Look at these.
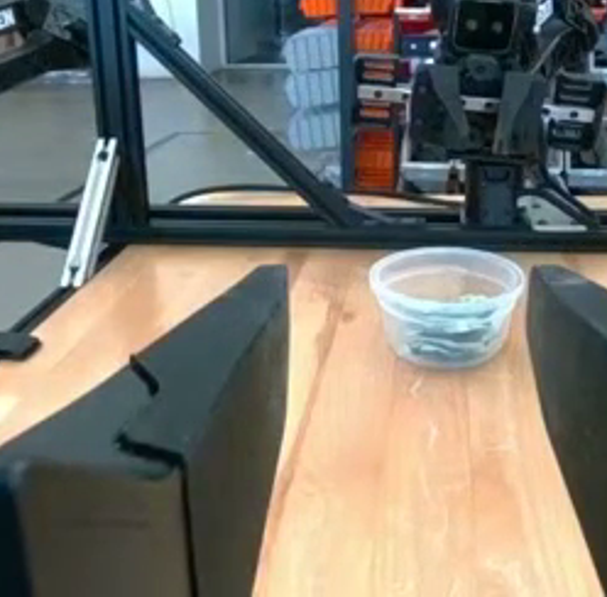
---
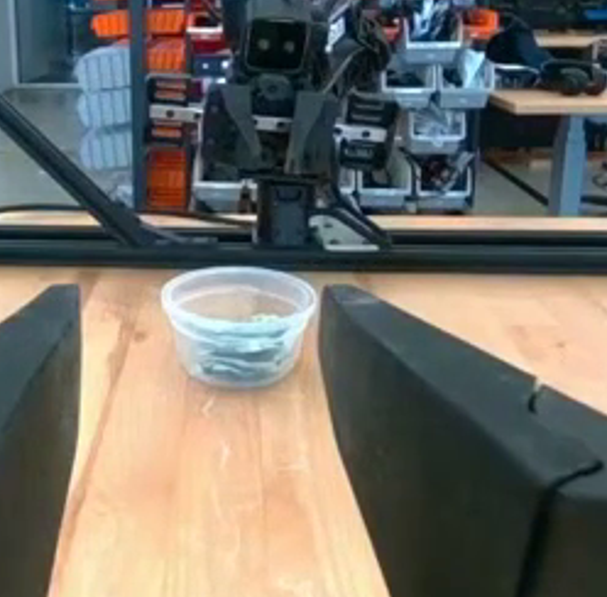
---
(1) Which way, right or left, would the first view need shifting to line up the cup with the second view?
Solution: left
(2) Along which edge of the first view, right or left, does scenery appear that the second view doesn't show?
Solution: left
